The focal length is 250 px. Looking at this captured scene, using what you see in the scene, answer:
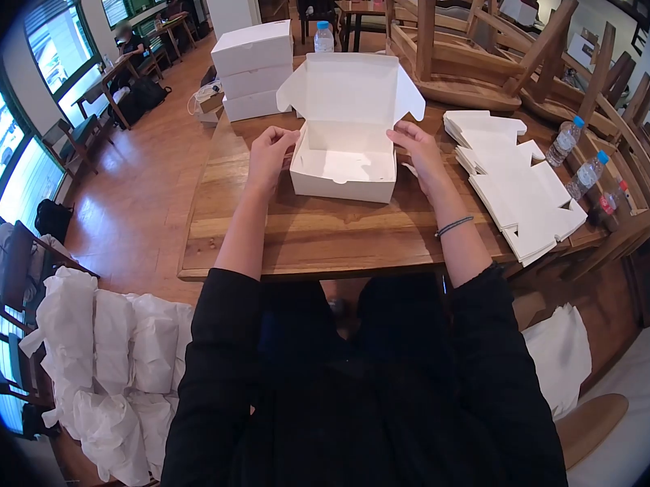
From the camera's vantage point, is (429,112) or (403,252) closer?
(403,252)

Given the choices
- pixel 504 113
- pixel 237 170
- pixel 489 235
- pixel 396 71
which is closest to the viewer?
pixel 396 71

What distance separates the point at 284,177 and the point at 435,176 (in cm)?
26.0

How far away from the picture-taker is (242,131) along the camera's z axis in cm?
51.8

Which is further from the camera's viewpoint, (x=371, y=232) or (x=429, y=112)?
(x=429, y=112)

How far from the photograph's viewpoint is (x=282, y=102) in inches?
14.68

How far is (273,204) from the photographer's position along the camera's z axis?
43.0 cm

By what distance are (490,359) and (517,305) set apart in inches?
18.86

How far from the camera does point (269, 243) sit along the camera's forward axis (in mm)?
394

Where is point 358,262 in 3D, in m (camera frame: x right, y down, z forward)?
(0.050, 0.028, 0.374)

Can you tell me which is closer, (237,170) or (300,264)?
(300,264)

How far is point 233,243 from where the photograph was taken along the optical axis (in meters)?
0.328

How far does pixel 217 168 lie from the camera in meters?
0.471

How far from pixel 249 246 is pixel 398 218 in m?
0.242

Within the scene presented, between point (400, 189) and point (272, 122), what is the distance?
1.052ft

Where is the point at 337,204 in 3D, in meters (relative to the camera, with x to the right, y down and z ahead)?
(0.022, -0.066, 0.418)

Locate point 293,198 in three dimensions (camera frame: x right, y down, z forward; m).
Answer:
(-0.056, -0.077, 0.430)

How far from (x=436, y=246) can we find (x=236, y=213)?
1.003 feet

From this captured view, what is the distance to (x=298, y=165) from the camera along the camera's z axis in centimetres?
45.5

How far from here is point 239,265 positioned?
329 mm

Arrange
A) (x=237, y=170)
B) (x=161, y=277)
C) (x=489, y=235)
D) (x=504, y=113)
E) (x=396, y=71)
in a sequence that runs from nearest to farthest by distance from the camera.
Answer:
(x=396, y=71)
(x=489, y=235)
(x=237, y=170)
(x=504, y=113)
(x=161, y=277)

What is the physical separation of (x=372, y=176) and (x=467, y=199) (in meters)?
0.190

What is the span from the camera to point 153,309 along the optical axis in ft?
1.334
